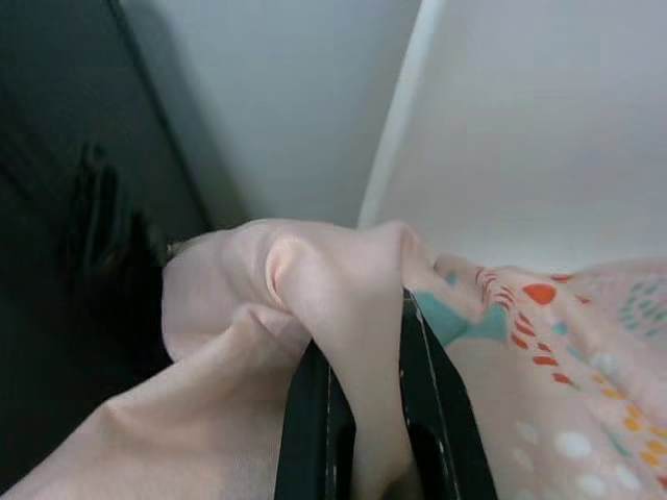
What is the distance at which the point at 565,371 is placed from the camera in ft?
0.39

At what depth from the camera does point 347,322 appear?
0.07 m

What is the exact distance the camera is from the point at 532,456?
8.6 cm

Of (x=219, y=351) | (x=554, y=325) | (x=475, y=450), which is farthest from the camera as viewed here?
(x=554, y=325)

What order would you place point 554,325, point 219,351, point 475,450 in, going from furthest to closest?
point 554,325 > point 219,351 > point 475,450

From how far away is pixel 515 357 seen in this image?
11.3cm

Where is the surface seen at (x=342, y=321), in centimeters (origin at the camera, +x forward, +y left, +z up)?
(7.2, -0.1, -1.2)

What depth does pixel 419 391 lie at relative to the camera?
0.227ft

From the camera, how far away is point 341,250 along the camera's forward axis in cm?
8.6

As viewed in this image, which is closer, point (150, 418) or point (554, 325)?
point (150, 418)

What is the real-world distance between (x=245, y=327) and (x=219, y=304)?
0.067ft

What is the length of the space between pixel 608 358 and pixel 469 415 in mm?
88

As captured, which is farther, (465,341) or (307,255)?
(465,341)

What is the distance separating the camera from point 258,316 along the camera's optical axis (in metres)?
0.09

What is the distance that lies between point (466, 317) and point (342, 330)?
0.05 m

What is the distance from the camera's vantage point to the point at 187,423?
93 mm

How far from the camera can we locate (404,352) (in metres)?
0.07

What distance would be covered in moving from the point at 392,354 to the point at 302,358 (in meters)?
0.02

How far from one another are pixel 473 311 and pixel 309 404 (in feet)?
0.21

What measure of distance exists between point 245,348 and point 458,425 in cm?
4.6

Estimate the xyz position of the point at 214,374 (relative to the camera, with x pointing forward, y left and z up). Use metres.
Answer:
(0.089, 0.026, -0.026)

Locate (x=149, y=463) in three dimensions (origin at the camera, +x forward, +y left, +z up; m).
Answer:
(0.087, 0.039, -0.044)

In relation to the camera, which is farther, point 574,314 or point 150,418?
point 574,314
